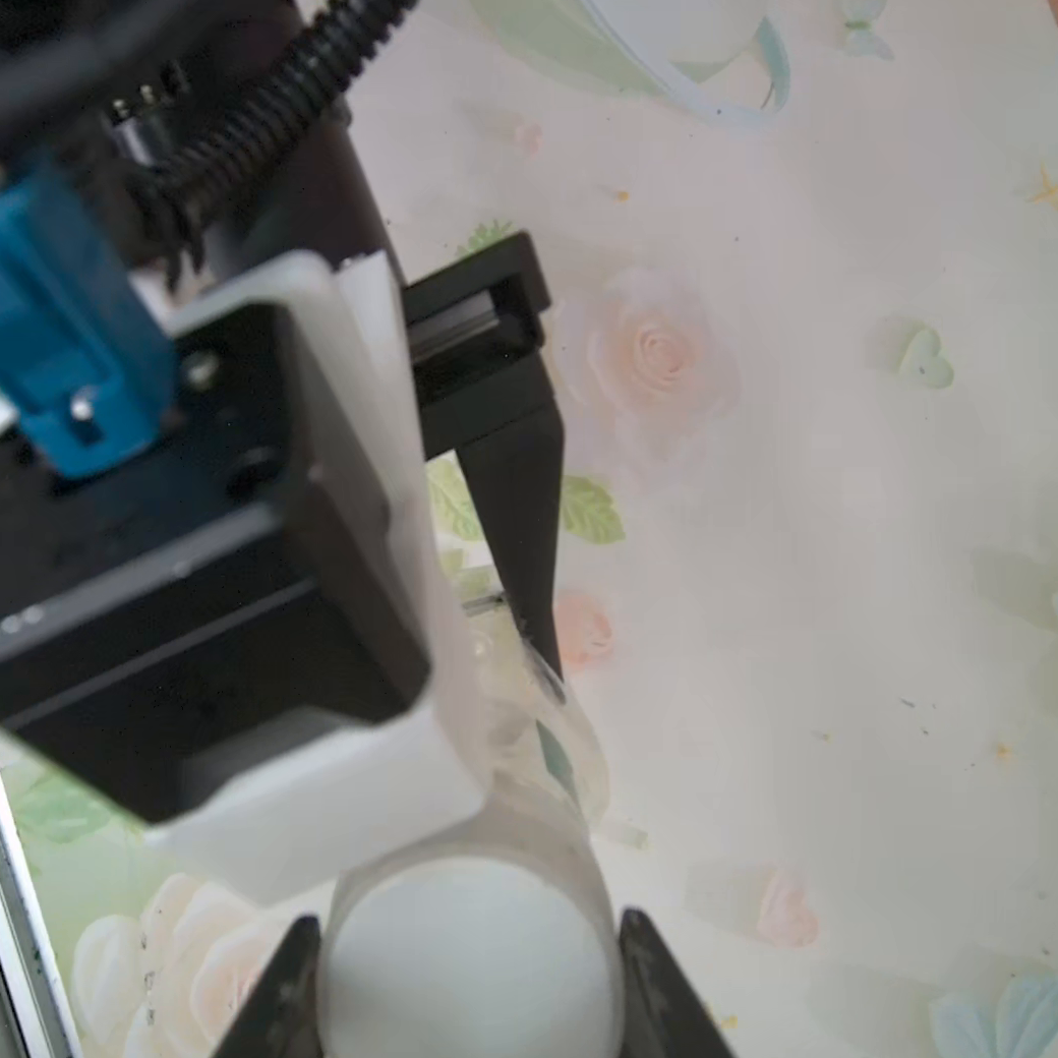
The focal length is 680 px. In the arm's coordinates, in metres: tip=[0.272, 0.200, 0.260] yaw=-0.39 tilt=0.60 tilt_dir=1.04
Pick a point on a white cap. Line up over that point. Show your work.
White cap: at (459, 993)
Where the gripper would land: (471, 941)
Error right in the image ≈ -0.003 m
Error up in the image ≈ 0.000 m
Image right, in the arm's axes = (cos(yaw), sin(yaw)) = (cos(-0.39), sin(-0.39)) = (0.925, -0.380)
Image up, in the arm's axes = (-sin(yaw), cos(yaw)) = (0.380, 0.925)
Move = error right × image right + error up × image up = -0.003 × (0.925, -0.380) + 0.000 × (0.380, 0.925) = (-0.003, 0.001) m
Target = tip + move = (0.272, 0.200) + (-0.003, 0.001) = (0.269, 0.201) m
Length of the move = √((-0.003)² + 0.001²) = 0.003 m
Lined up to begin with (within 0.02 m)? 0.003 < 0.02, so yes
